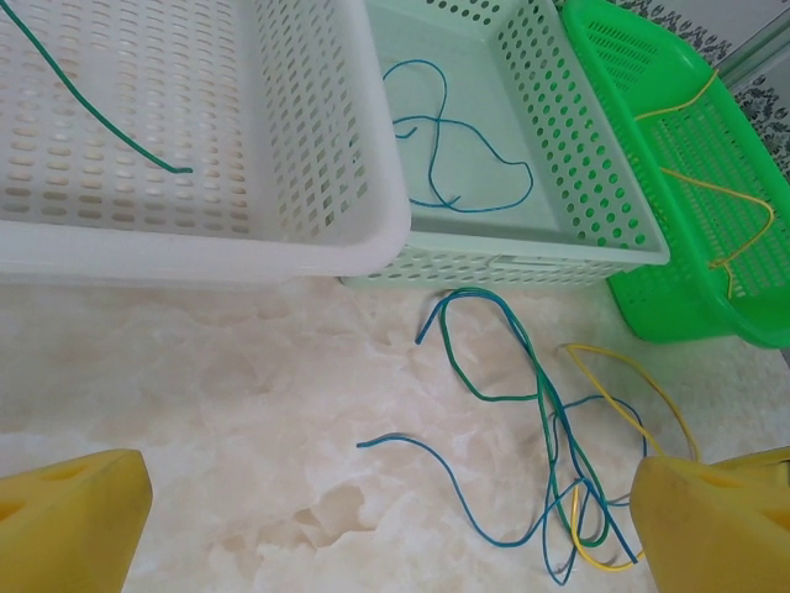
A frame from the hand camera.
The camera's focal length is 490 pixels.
Only counting the approach direction, the white basket located at <259, 93> is forward of the fingertip plane by 29.1 cm.
Per the wrist feed, pointing the jaws at the white basket located at <259, 93> needs a move up.
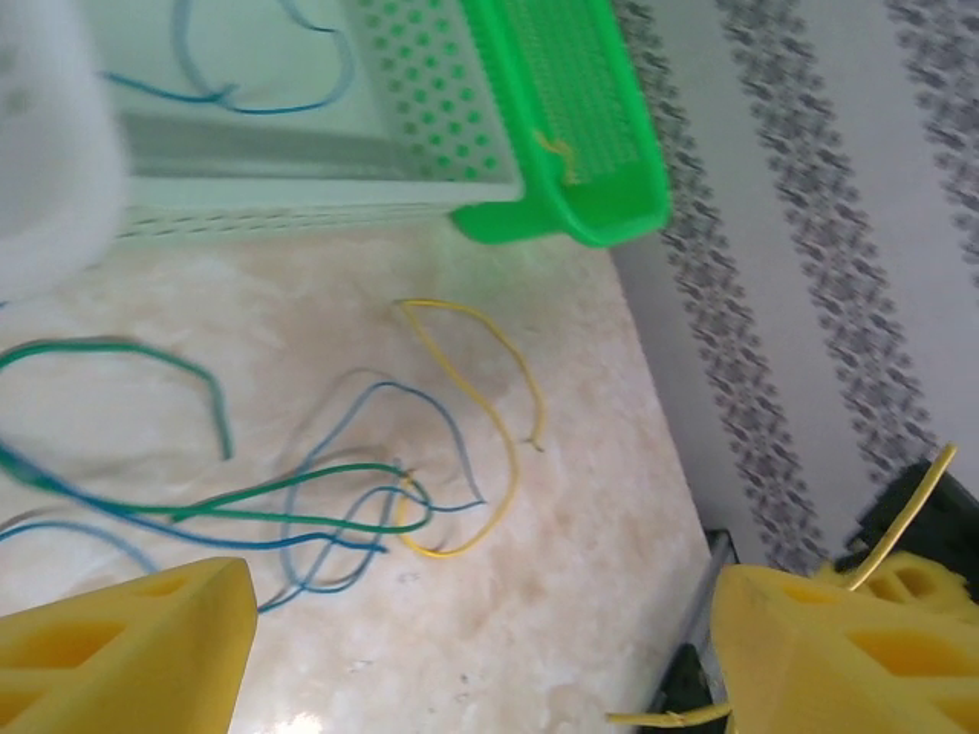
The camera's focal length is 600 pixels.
Only counting the approach direction, the white basket located at <413, 146> is forward of the fingertip plane by 35.2 cm.
Per the wrist feed, pointing the jaws at the white basket located at <413, 146> needs a move up.
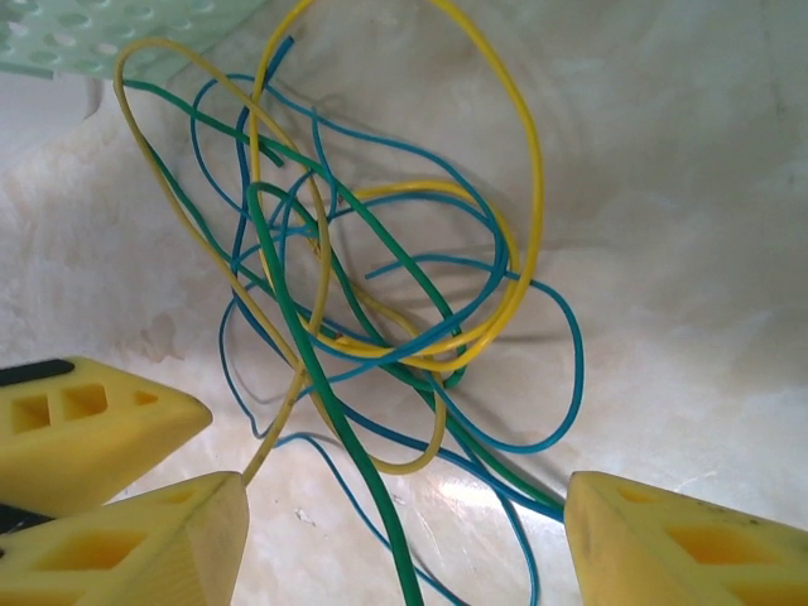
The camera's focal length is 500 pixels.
Only counting the approach direction, the pale green perforated basket located at <73, 37> is forward of the fingertip plane by 13.7 cm.
Per the wrist feed, pointing the jaws at the pale green perforated basket located at <73, 37> needs a move up.
